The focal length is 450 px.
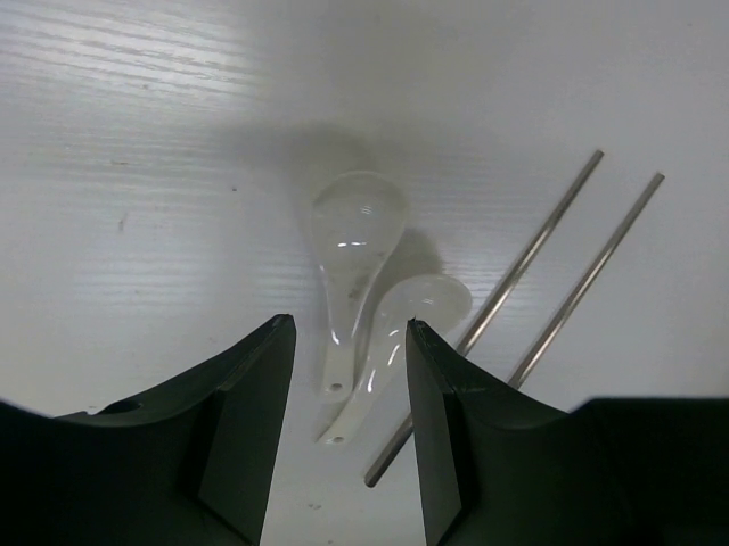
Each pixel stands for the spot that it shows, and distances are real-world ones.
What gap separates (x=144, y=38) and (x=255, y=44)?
0.133ft

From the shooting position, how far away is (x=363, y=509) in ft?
0.974

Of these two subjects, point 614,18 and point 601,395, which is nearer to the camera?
point 614,18

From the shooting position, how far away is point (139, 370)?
0.223 meters

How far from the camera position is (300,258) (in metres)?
0.213

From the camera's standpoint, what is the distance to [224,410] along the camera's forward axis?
8.1 centimetres

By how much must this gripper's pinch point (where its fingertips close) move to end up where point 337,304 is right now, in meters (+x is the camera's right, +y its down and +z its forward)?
(-0.007, -0.003, 0.076)

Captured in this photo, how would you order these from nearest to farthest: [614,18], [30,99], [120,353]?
[30,99] < [614,18] < [120,353]

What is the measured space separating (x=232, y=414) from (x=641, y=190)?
0.231m

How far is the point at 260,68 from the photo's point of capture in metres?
0.175

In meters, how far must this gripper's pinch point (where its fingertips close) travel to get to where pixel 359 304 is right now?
0.078

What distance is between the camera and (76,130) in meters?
0.173

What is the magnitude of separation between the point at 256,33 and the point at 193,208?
76 millimetres

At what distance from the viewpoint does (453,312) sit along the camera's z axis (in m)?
0.236

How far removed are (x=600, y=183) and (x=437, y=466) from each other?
0.632 feet

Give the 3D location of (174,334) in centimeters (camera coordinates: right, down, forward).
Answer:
(-9.3, 2.8, 21.8)

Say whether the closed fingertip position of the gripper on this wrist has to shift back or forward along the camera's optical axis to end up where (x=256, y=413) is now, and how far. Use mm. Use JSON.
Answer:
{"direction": "back", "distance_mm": 46}

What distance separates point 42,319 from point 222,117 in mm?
126

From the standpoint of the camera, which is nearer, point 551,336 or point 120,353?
point 120,353

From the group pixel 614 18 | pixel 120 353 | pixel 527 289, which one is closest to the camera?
pixel 614 18

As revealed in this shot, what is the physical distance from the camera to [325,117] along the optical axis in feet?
0.614

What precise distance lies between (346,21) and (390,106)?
0.120 ft

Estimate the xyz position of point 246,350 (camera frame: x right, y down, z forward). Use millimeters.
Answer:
(-29, 18, 109)

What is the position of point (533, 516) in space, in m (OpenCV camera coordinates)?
(0.018, 0.025, 0.046)

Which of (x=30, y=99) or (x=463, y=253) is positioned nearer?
(x=30, y=99)

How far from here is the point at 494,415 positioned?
69 mm

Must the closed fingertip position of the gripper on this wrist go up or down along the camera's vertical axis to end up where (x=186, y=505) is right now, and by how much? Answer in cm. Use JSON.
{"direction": "down", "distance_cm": 1.8}
